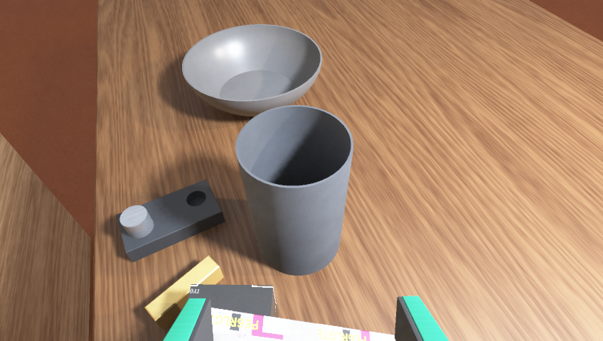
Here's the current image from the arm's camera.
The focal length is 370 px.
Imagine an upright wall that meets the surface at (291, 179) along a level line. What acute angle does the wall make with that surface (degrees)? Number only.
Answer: 1
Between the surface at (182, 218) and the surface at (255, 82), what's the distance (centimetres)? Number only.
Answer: 20.4
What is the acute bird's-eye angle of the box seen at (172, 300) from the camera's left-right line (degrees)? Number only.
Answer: 46
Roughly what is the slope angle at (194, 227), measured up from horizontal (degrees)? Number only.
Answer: 89
